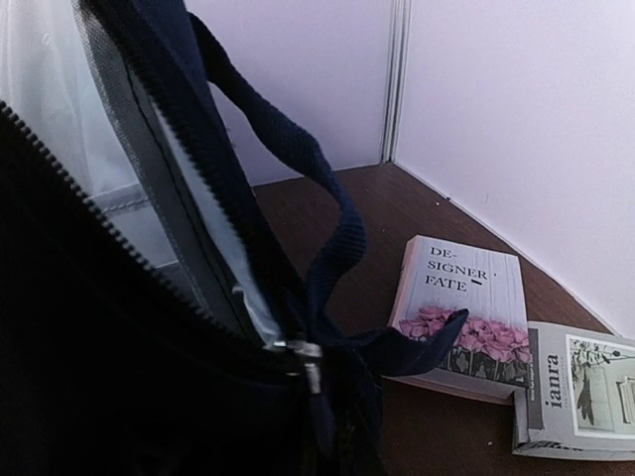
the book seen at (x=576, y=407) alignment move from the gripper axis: 10.2in right, 6.8in down
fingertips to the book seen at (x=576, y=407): 12.8in
